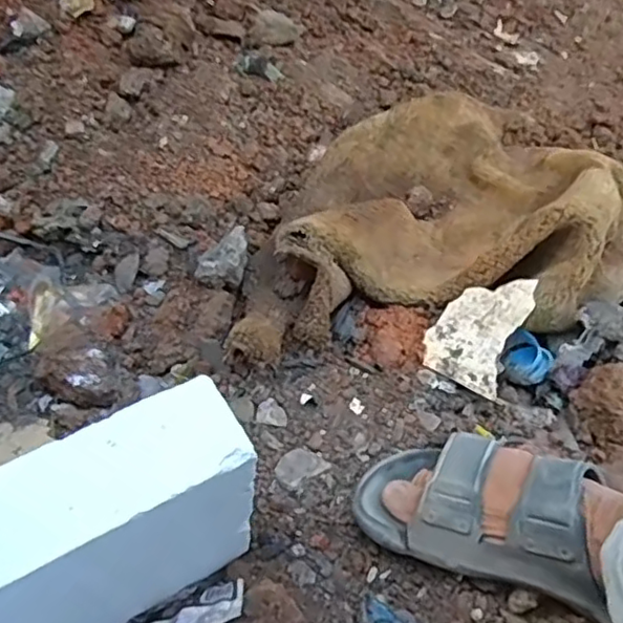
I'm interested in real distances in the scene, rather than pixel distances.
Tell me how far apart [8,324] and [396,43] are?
2.536 feet

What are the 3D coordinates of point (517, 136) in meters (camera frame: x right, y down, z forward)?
(0.330, -0.280, 1.045)

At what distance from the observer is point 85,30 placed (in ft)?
3.416

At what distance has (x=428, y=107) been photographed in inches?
37.97

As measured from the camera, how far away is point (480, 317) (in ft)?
2.404

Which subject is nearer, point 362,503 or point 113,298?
point 362,503

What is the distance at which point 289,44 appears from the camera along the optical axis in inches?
43.66

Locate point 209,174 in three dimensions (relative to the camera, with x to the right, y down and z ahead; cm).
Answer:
(-14.0, -18.7, 89.3)

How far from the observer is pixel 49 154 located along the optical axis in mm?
891

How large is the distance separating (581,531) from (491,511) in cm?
7.3

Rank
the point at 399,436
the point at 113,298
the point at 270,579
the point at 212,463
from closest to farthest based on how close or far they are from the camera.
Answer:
the point at 212,463 < the point at 270,579 < the point at 399,436 < the point at 113,298

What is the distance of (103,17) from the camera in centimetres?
106.0

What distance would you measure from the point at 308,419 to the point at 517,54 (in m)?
0.840

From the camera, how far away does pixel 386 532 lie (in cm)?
56.9

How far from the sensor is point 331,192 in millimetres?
844

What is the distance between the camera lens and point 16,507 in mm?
404

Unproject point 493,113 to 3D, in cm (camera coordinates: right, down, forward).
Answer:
(29.1, -31.6, 104.4)

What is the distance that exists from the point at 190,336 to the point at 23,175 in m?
0.362

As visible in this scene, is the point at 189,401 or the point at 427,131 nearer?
the point at 189,401

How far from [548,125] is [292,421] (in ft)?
2.306

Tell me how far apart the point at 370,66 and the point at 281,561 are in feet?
2.642

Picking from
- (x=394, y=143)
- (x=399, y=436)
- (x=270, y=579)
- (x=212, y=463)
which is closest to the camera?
(x=212, y=463)

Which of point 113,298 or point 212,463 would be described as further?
point 113,298
